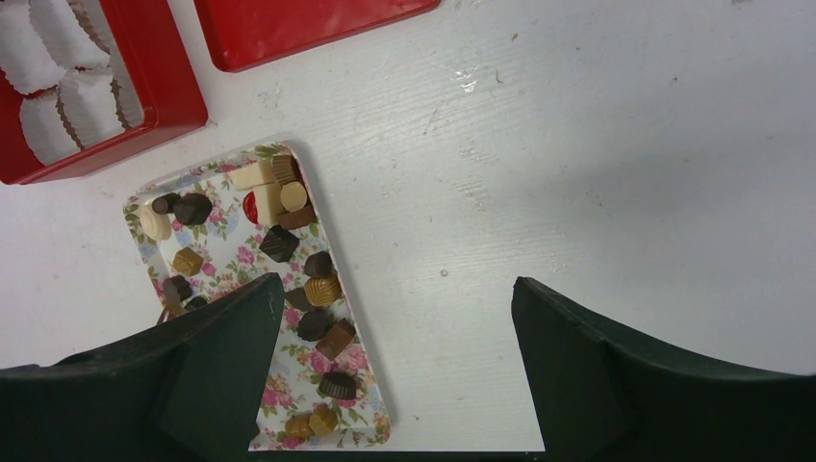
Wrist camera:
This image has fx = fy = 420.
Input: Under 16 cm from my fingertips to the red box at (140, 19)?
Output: Nope
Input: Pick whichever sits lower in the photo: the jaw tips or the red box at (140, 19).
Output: The jaw tips
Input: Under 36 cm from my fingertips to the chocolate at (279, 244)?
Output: Yep
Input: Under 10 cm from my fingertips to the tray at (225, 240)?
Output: Nope
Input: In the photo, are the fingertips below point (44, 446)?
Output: Nope
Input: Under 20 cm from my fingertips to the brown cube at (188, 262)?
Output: Nope
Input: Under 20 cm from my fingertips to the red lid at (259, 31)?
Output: Nope
